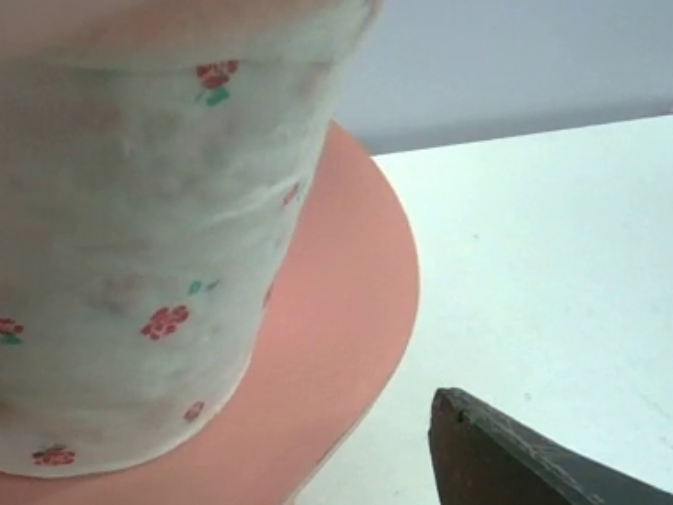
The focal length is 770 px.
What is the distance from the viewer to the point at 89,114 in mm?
95

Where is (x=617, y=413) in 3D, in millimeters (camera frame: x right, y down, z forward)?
(168, 98, 487)

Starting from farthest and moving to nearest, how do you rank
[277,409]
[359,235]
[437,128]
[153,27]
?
[437,128], [359,235], [277,409], [153,27]

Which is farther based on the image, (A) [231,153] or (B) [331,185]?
(B) [331,185]

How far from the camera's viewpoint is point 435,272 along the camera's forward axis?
0.525 meters

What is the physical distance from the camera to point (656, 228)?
0.624 meters

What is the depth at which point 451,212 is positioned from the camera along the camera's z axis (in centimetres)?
57.3

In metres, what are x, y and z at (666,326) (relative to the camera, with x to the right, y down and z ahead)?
(0.221, 0.051, 0.553)

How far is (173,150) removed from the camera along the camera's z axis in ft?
0.342

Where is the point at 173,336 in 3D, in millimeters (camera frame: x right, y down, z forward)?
(-30, 15, 138)

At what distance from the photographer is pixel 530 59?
0.606 metres

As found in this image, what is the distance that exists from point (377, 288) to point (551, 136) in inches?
19.00

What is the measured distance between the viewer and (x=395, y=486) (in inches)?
16.04

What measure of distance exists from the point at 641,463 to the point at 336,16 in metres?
0.428

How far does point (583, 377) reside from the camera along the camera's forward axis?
49.9cm

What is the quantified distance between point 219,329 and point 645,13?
57.8 cm

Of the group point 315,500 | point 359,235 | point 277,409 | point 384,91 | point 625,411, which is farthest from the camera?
point 384,91

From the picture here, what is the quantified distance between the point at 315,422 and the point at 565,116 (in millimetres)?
550

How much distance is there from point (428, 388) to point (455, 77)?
0.242 m

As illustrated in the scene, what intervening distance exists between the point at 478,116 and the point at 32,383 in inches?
21.08

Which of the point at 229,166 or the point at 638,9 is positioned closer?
the point at 229,166

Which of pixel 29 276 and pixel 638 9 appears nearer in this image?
pixel 29 276

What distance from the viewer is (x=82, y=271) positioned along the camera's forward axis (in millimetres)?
116
